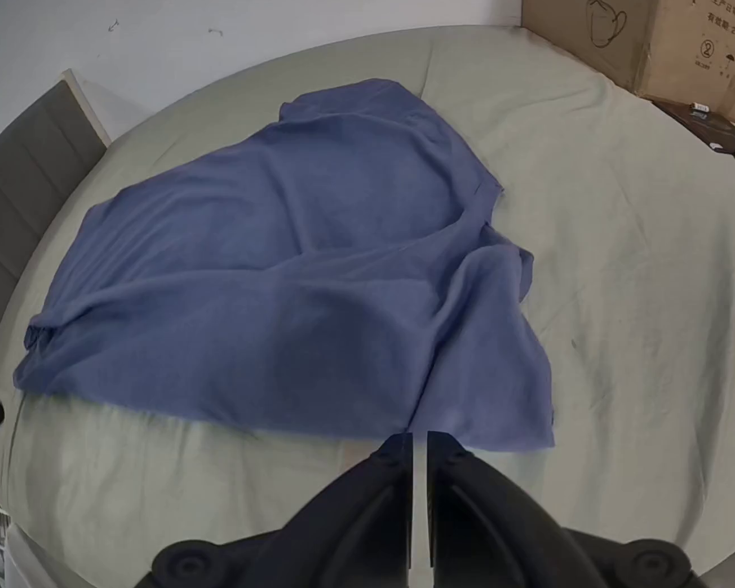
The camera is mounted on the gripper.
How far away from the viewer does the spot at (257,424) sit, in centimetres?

approx. 18.3 centimetres

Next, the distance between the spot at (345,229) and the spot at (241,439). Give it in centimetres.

approx. 17.7 centimetres

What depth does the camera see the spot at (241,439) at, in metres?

approx. 0.189 metres

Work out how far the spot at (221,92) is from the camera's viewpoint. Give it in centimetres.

approx. 68.3 centimetres

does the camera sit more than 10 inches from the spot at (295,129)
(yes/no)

yes

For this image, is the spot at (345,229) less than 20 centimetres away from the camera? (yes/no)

no

